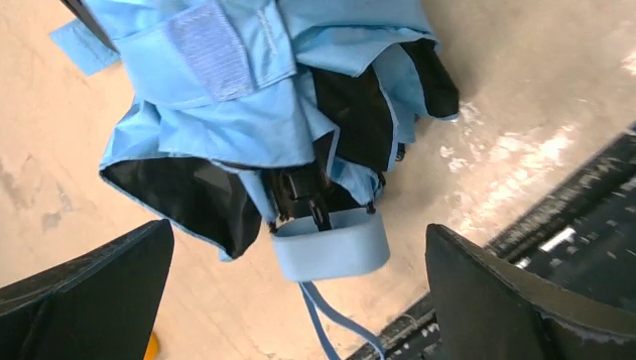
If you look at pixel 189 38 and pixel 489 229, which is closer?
pixel 189 38

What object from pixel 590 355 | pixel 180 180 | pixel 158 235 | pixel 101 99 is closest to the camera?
pixel 590 355

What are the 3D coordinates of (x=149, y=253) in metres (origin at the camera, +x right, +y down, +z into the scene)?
(-0.049, 0.021, 0.128)

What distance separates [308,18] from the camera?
128 mm

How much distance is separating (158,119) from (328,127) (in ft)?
0.284

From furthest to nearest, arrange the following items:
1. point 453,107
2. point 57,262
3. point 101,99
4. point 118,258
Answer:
1. point 57,262
2. point 101,99
3. point 453,107
4. point 118,258

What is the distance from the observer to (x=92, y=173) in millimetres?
333

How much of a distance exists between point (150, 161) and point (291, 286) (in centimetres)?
13.9

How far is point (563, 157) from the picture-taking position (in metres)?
0.188

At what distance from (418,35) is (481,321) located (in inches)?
3.77

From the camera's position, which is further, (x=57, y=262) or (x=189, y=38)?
(x=57, y=262)

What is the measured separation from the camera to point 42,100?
0.318 metres

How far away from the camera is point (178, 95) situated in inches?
5.73

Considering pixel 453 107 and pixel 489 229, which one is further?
pixel 489 229

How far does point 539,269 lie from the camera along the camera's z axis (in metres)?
0.212

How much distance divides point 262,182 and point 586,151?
0.137 metres

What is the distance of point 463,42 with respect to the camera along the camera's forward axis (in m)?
0.184

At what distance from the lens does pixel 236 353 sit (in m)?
0.358

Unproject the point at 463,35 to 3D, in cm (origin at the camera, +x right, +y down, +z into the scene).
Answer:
(6.2, -6.2, 18.3)

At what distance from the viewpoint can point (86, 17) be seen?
0.221m

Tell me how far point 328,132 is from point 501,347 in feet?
0.259

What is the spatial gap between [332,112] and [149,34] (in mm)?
61

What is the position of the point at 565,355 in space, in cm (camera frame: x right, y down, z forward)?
(3.7, 2.6, 6.5)
